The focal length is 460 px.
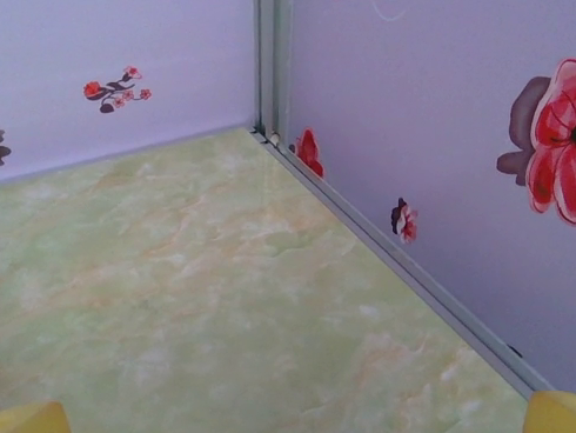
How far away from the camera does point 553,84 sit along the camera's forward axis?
291mm

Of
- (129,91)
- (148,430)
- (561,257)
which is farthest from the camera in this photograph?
(129,91)

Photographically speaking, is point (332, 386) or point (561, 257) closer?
point (332, 386)

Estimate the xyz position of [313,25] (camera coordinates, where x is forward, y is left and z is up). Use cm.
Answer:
(48.9, -2.6, 19.9)

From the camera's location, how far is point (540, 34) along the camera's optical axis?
0.951ft

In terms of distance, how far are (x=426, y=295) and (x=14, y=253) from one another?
33.9cm

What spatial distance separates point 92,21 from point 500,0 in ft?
1.207

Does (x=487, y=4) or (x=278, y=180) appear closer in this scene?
(x=487, y=4)

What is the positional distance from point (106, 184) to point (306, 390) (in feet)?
0.971

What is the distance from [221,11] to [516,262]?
15.66 inches

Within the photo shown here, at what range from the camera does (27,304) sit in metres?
0.333

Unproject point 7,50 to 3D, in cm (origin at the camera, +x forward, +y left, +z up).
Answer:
(43.4, 26.3, 15.6)

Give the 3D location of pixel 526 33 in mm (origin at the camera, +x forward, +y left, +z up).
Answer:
(298, -153, 117)

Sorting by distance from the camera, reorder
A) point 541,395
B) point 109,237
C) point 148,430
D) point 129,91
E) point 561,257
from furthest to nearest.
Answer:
1. point 129,91
2. point 109,237
3. point 561,257
4. point 148,430
5. point 541,395

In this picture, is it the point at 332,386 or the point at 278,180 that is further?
the point at 278,180

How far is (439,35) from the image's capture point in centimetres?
35.7

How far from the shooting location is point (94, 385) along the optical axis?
282mm

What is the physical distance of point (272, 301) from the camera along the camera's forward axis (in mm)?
342

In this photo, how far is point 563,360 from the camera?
1.080ft

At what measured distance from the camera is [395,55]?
1.317ft

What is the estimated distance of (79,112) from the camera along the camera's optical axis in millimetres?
495

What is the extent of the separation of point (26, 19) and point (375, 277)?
1.291 feet

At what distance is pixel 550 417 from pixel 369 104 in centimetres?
39.7
